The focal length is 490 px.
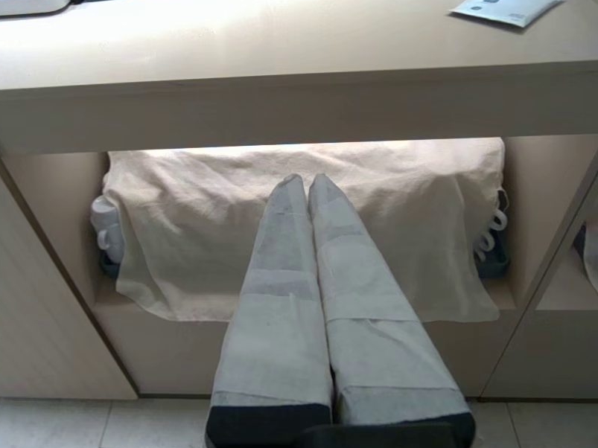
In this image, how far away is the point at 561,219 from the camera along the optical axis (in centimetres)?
74.3

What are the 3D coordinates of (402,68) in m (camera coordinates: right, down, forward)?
(0.114, -0.173, 0.544)

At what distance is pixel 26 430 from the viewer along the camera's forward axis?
3.813ft

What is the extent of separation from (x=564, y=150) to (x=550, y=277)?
0.755 feet

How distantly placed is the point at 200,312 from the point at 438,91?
0.591 m

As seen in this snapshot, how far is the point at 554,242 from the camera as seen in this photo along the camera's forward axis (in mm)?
773

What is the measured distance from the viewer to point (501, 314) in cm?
91.4

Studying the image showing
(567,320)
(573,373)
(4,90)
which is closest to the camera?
(4,90)

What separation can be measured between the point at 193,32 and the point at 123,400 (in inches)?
37.81

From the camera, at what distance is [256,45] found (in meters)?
0.601

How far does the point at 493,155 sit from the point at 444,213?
137mm

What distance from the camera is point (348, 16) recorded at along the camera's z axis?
0.646 metres

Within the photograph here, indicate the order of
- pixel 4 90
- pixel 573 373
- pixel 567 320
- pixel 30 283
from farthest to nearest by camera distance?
pixel 573 373 → pixel 567 320 → pixel 30 283 → pixel 4 90

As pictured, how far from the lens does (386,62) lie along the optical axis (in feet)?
1.822

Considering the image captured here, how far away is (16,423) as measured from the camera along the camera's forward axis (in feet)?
3.849

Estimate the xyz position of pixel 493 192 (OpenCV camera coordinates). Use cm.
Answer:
(33.4, -5.5, 85.9)

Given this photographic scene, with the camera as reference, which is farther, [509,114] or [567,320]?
[567,320]

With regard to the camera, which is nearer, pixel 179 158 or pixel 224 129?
pixel 224 129

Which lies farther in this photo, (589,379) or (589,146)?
(589,379)

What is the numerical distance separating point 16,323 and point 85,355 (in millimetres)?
161

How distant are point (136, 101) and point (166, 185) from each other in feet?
1.089

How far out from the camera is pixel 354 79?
0.552 m

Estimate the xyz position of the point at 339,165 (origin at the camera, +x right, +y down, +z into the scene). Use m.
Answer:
(0.071, -0.107, 0.887)
